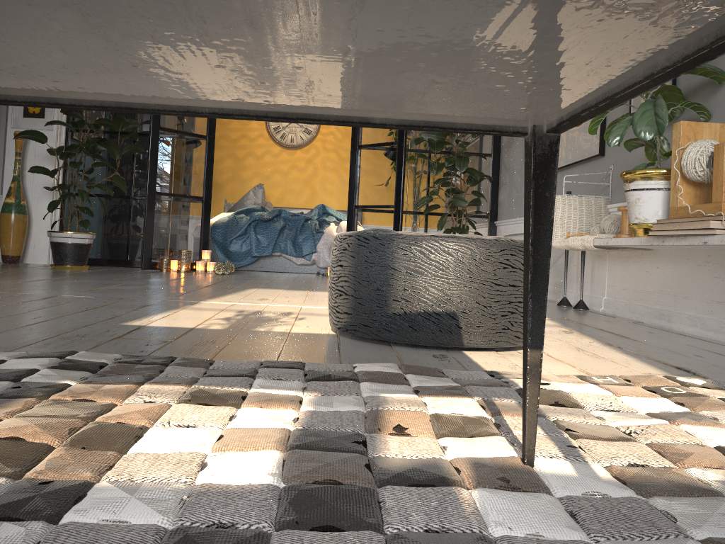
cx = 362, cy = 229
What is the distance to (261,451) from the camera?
80cm

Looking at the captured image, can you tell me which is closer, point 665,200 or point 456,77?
point 456,77

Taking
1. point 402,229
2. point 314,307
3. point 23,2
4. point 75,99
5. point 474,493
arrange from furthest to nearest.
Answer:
point 402,229 > point 314,307 > point 75,99 > point 474,493 > point 23,2

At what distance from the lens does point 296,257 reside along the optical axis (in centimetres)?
616

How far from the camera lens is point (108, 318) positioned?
217 centimetres

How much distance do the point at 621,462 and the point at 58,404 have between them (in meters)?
0.84

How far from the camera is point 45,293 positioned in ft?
9.53

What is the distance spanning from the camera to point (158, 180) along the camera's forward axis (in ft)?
17.5

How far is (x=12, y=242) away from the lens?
5.21 metres

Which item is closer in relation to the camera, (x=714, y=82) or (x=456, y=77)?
(x=456, y=77)

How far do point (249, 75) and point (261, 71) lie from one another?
24 mm

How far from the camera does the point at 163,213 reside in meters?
5.38

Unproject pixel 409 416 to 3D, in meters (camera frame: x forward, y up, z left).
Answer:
(1.00, -0.30, -0.08)

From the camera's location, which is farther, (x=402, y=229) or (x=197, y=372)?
(x=402, y=229)

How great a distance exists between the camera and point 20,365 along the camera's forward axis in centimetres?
123

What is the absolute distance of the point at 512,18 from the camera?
0.44 meters

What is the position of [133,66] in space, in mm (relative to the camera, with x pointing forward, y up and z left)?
(619, 161, 226)

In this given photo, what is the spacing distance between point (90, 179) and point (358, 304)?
13.8 feet

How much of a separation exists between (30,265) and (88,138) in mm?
1158

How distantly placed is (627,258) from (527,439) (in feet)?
8.94

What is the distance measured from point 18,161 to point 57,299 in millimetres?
3179

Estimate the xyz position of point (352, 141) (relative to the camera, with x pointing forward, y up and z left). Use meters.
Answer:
(5.81, 0.81, 0.09)

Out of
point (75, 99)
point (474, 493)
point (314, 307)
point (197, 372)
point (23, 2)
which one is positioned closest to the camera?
point (23, 2)
